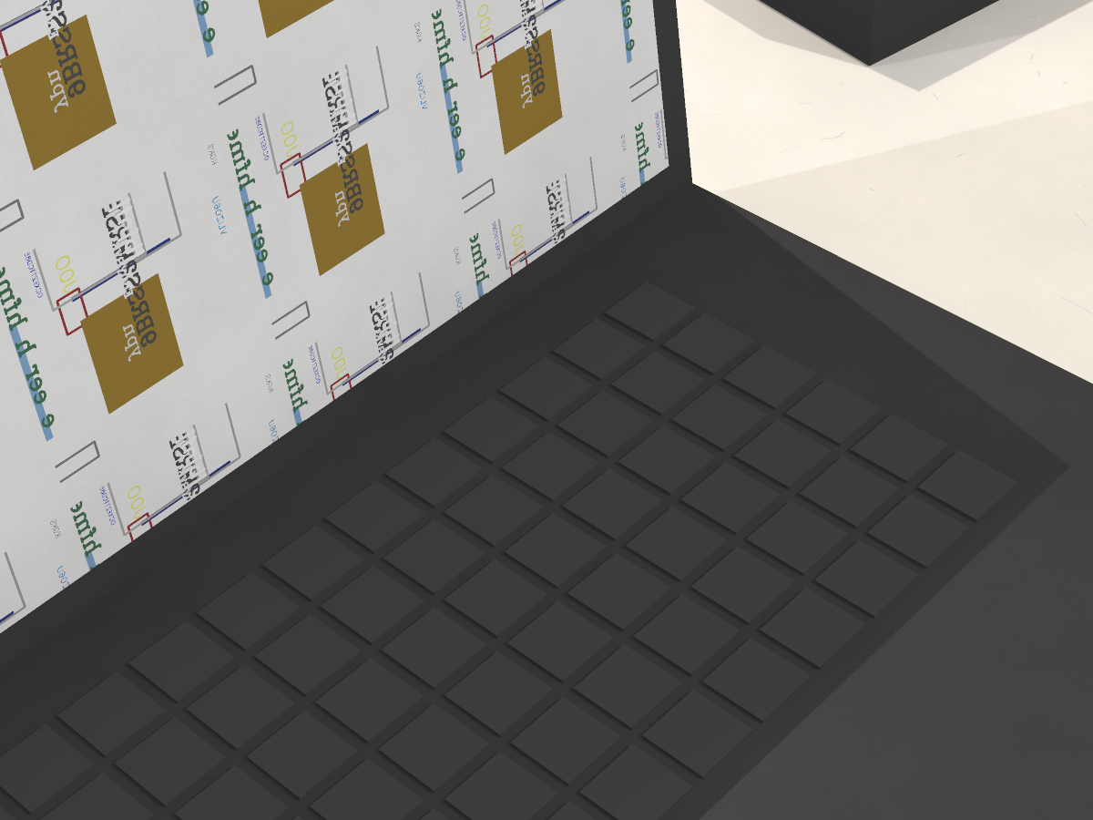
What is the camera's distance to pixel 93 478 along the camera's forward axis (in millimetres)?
463

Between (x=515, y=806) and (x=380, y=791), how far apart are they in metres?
0.028

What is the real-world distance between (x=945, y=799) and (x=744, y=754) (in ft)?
0.134

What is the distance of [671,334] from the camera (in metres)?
0.536

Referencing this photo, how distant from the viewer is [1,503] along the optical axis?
44.7cm

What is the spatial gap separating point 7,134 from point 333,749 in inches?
5.44

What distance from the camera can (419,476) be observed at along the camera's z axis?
1.643ft

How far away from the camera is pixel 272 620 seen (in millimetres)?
470

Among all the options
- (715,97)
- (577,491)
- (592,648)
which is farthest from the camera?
(715,97)

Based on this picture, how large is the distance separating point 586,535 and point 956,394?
9.9 cm

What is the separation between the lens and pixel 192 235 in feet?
1.507

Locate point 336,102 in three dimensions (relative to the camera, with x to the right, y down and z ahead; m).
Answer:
(-0.046, -0.067, 0.476)

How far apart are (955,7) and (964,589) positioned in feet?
0.797

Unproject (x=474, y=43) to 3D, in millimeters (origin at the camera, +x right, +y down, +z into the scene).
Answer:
(-16, -85, 502)

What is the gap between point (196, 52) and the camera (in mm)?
442

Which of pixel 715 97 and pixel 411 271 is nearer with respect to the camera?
pixel 411 271

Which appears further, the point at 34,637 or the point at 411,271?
the point at 411,271

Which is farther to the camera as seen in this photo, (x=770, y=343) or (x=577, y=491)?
(x=770, y=343)

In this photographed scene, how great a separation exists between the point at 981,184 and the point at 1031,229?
2.3cm

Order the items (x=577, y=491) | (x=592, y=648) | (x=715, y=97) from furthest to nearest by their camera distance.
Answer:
(x=715, y=97) > (x=577, y=491) > (x=592, y=648)

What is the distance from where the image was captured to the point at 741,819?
0.427 m

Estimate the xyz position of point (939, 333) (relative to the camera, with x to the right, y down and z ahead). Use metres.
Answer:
(0.096, -0.019, 0.533)

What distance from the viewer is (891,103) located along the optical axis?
62.6 centimetres
